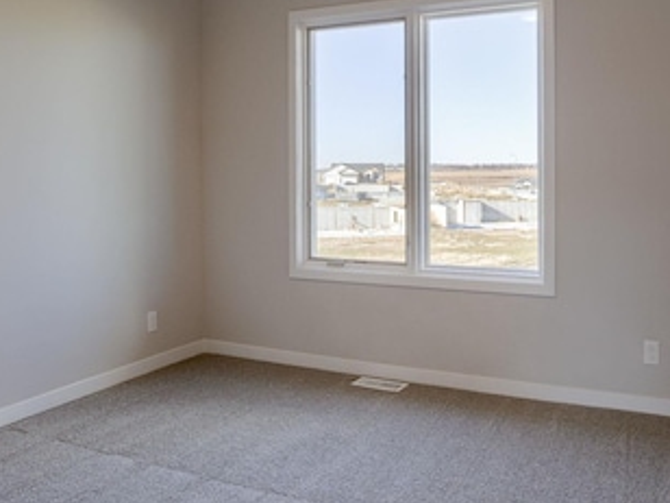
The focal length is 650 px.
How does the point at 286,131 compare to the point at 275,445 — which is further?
the point at 286,131

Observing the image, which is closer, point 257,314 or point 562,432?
point 562,432

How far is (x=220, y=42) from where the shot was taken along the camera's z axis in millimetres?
4427

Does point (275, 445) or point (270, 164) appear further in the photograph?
point (270, 164)

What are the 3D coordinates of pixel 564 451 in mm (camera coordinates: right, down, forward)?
(1055, 899, 2993)

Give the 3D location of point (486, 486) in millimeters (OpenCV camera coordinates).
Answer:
(626, 946, 2717)

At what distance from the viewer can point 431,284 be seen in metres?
3.91

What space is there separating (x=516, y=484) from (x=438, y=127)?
2082 mm

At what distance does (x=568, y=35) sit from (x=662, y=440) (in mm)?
2097

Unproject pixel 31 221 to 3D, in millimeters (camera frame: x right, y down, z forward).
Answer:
(-1589, -180, 3514)

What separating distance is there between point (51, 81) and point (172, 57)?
96 centimetres

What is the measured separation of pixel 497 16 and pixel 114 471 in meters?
3.07

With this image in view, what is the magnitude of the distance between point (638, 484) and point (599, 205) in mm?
1395

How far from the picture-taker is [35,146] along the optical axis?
138 inches

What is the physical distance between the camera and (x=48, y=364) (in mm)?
3701

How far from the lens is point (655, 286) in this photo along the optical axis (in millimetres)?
3291

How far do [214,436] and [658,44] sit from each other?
298cm

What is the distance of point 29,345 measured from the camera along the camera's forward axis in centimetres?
358

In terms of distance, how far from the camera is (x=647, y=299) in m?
3.32

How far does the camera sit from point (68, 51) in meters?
3.61

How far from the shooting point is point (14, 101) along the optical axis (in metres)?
3.36
